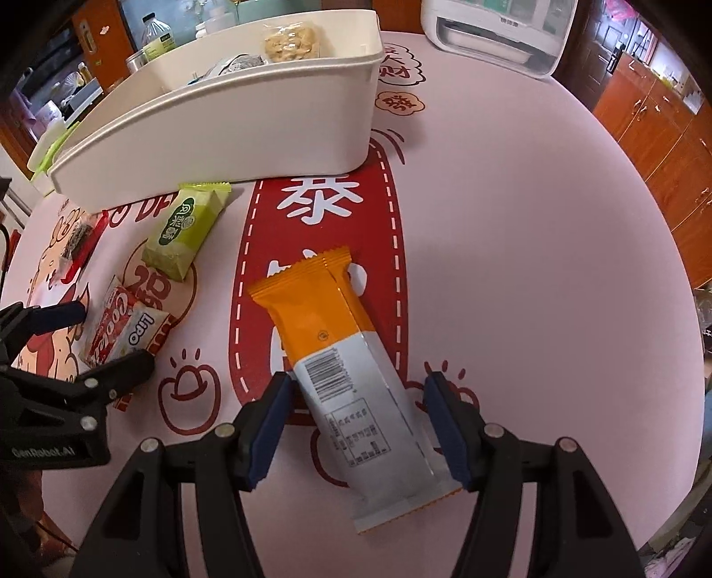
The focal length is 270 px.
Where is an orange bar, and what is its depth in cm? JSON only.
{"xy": [338, 360], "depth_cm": 10.8}
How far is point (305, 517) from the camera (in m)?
0.10
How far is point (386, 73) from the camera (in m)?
0.24
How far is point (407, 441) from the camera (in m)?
0.10
